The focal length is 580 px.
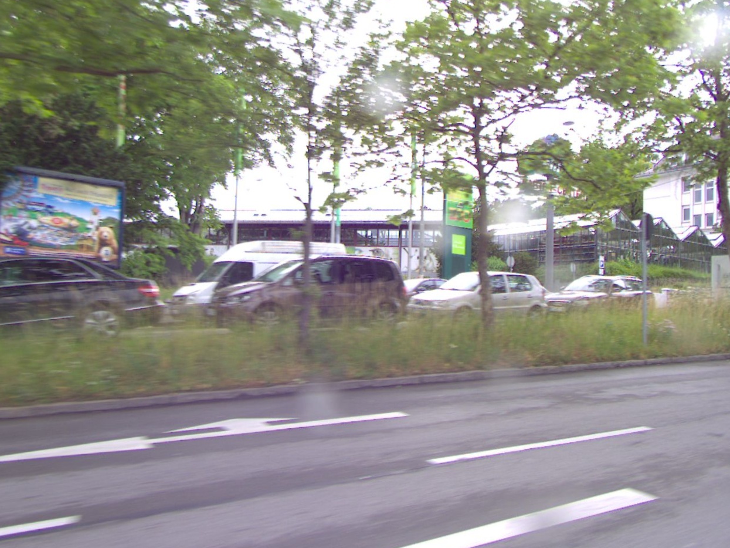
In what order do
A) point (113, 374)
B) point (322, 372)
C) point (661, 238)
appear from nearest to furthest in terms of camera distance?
point (113, 374), point (322, 372), point (661, 238)

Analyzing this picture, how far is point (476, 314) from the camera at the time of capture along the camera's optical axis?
11809 millimetres

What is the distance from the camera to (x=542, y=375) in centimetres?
1028

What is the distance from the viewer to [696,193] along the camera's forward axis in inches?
3044

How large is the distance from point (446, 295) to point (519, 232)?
4380 centimetres

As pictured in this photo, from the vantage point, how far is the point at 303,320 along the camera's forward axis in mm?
9583

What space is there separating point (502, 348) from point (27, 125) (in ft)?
49.5

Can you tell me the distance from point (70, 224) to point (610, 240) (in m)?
43.8

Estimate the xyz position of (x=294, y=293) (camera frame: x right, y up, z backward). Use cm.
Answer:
(-138, -36, -1113)

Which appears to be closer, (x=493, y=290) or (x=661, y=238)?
(x=493, y=290)

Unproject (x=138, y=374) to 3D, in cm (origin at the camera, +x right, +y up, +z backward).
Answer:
(-311, -131, -772)

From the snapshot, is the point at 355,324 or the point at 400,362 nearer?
the point at 400,362

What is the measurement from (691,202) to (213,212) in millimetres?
64861

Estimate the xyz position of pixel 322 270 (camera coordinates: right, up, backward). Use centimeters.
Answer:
(-89, 7, -1209)

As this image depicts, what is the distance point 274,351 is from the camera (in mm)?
9267

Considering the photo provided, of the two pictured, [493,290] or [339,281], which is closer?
[339,281]

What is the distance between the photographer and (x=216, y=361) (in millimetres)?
8421

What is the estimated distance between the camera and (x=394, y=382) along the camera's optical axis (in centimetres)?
910

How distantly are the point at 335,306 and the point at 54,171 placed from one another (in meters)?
11.7

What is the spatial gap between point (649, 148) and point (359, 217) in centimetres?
4016

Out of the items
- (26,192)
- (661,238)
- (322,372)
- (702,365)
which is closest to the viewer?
(322,372)

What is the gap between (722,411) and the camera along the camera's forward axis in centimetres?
736

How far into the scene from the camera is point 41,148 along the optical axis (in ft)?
59.1
